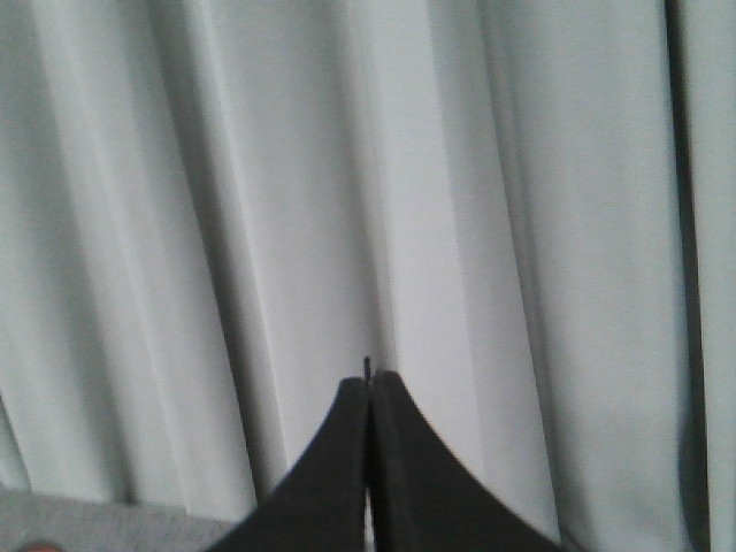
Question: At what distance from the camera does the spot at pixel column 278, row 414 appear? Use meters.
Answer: Roughly 0.506 m.

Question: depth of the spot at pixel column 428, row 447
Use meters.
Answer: Roughly 0.083 m from the viewpoint.

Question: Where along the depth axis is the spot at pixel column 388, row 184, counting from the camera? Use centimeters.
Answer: Roughly 44.5 cm from the viewpoint.

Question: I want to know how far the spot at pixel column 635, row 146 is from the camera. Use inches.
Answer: 15.7 in or so.

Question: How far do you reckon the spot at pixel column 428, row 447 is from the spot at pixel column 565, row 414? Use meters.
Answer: Best guess: 0.437 m.

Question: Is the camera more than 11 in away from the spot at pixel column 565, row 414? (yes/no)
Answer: Yes.

